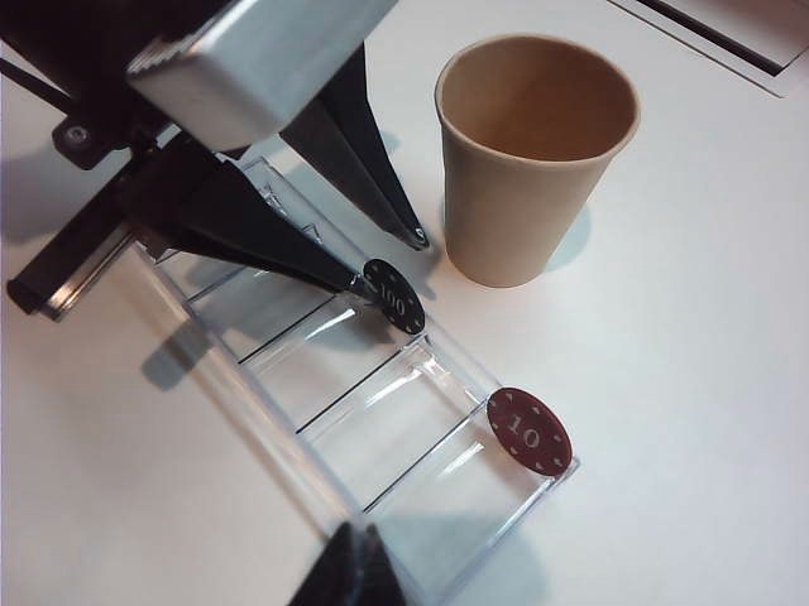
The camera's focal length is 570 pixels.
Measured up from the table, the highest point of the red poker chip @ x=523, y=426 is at 3.7 cm.
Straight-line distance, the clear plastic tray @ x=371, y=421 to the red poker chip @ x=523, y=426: 6.5 cm.
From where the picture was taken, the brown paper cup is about 26.3 cm away.
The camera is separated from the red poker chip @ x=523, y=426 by 21.9 cm.
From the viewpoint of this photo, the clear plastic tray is 24.3 cm away.
